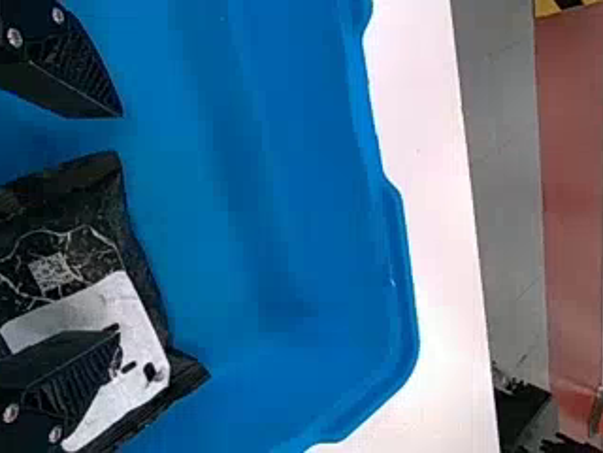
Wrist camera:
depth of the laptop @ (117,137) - Not visible.
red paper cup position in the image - Not in the image.
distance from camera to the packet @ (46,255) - 157 mm.
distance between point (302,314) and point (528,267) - 2300 mm.
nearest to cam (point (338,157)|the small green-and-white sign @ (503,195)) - Not in view.
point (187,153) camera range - 230 mm.
